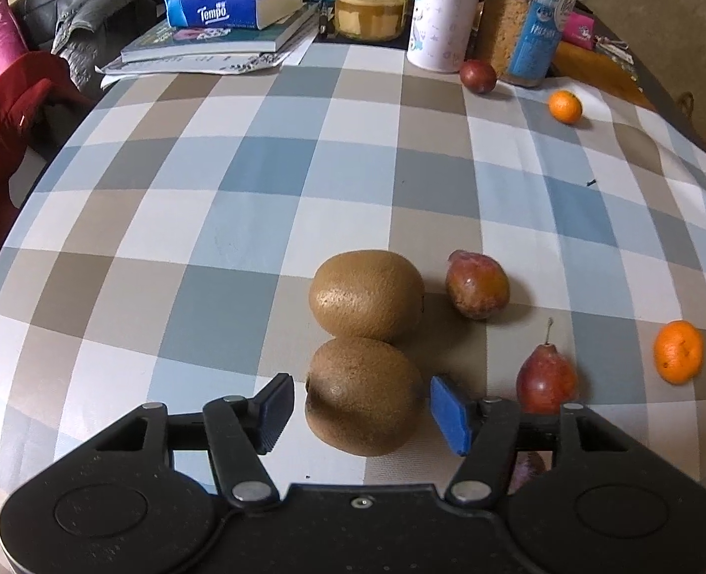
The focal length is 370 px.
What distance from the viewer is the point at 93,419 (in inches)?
6.90

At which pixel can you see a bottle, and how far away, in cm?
(539, 29), 27.9 cm

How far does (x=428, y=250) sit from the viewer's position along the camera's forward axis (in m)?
0.238

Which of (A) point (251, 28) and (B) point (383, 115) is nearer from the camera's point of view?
(B) point (383, 115)

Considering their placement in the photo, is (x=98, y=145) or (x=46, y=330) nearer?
(x=46, y=330)

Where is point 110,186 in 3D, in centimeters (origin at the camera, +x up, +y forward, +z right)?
(8.7, 26.2, -20.9)

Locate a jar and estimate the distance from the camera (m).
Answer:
[370,5], 0.334 m

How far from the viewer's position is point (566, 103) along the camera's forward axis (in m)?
0.306

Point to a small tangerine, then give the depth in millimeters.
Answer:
(565, 106), 307 millimeters

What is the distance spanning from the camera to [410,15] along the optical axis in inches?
15.10

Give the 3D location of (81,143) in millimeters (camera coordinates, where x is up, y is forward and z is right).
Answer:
(152, 294, -287)

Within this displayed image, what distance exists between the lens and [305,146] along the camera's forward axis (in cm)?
28.2

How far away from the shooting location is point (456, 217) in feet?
0.826

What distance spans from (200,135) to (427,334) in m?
0.252

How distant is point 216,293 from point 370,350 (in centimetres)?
11.5

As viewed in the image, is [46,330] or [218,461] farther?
[46,330]

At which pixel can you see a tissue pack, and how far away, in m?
(230, 2), 0.331 m

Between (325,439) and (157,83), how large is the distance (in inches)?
16.48

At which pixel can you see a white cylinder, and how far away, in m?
[439, 20], 0.296 m

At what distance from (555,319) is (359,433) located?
15.5 centimetres

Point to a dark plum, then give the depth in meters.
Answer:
[477,75], 0.314 meters

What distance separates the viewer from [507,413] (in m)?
0.091

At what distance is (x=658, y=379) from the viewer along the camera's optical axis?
195 mm
